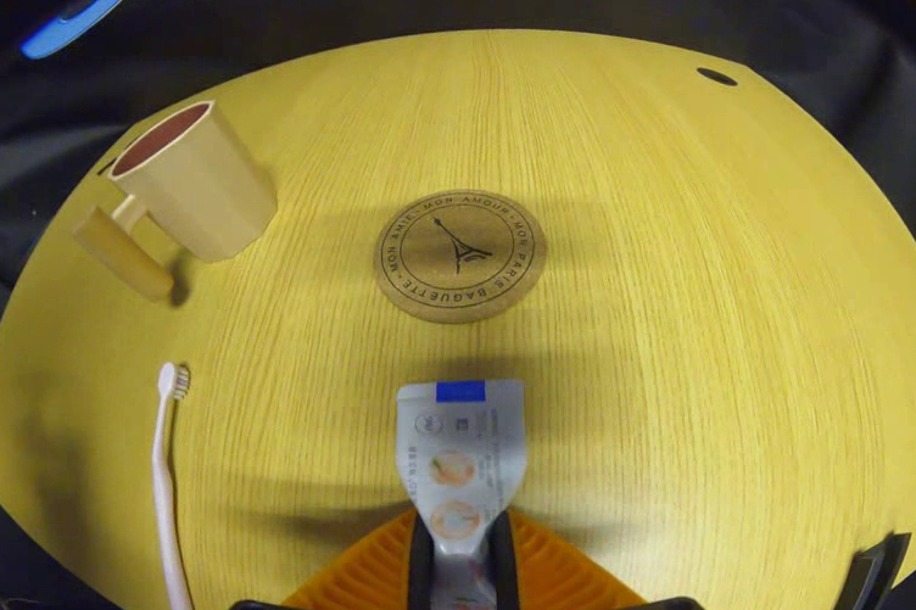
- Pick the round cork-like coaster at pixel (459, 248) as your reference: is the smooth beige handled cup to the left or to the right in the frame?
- left
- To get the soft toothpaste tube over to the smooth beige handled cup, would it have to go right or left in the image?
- left
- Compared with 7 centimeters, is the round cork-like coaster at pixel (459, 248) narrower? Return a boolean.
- false
